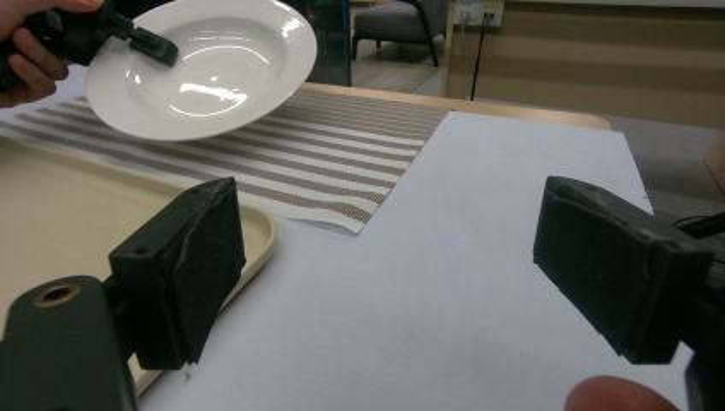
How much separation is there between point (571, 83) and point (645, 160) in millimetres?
834

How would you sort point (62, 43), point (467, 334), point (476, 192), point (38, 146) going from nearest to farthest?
point (467, 334) < point (476, 192) < point (38, 146) < point (62, 43)

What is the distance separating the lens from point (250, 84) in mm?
375

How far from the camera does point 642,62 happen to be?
125.9 centimetres

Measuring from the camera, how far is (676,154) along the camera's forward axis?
1877 millimetres

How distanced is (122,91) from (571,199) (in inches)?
15.84

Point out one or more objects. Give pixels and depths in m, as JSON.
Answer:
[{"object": "plate", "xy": [200, 64], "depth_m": 0.394}, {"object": "placemat", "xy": [342, 154], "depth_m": 0.329}]

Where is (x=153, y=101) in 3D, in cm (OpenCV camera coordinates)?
(-20.4, -10.1, 36.1)

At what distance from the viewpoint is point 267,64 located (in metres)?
0.389

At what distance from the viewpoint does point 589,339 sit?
17.1 cm

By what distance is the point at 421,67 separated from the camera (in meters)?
3.204

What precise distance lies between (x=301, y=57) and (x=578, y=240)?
1.124ft

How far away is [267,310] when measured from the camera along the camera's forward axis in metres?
0.189

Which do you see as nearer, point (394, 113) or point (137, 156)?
point (137, 156)

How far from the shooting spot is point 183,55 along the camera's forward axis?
1.307 ft

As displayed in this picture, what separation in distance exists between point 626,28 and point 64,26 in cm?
152.0

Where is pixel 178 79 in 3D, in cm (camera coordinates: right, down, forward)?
(-19.0, -13.0, 38.3)

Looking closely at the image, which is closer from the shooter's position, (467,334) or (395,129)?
(467,334)
